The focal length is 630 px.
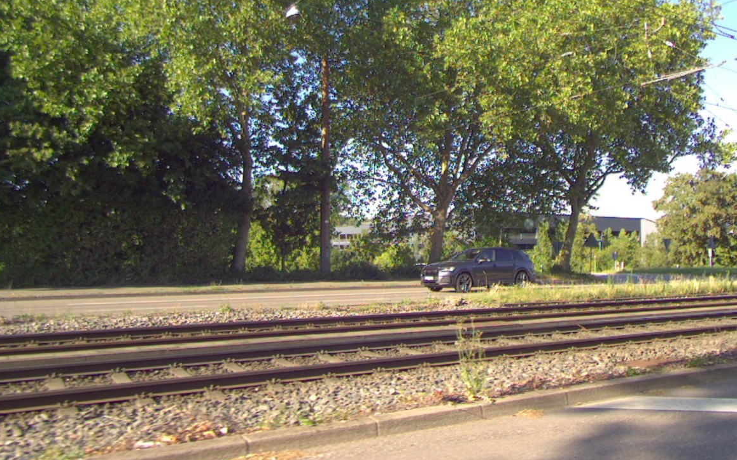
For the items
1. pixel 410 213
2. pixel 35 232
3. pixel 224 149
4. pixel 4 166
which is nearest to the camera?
pixel 4 166

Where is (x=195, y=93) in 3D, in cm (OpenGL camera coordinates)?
(-581, 441, -2118)

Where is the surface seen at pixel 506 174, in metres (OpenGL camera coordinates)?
(8.02, 3.12, -36.33)

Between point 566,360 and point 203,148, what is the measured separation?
22.4m

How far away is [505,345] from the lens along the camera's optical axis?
8596mm

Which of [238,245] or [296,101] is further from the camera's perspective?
[296,101]

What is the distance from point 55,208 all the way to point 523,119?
811 inches

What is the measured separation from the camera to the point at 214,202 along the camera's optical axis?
27.8 meters

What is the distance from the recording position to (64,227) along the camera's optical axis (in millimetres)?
24622

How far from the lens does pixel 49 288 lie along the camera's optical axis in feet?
69.5

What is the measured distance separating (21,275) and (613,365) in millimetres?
22725

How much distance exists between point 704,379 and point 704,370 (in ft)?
0.76

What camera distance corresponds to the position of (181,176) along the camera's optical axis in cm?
2836

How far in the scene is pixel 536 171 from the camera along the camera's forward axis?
42.7 meters

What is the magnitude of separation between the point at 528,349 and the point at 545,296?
817 centimetres

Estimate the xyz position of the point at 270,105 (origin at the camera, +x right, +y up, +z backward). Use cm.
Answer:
(-561, 686, -3599)

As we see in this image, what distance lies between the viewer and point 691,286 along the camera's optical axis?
20.2m

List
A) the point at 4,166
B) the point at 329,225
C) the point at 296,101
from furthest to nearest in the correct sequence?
the point at 329,225 > the point at 296,101 > the point at 4,166

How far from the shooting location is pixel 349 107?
3714 cm

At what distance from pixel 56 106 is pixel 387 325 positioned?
17.6 metres

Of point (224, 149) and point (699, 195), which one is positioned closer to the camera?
point (224, 149)

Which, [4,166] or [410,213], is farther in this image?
[410,213]

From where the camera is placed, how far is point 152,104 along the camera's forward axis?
91.7 feet
